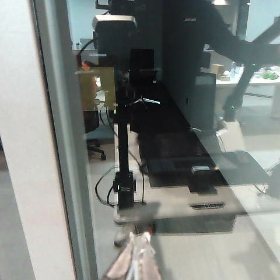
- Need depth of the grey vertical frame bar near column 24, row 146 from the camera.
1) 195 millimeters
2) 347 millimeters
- 1
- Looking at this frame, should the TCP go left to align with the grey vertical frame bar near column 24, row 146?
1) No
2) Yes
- 2
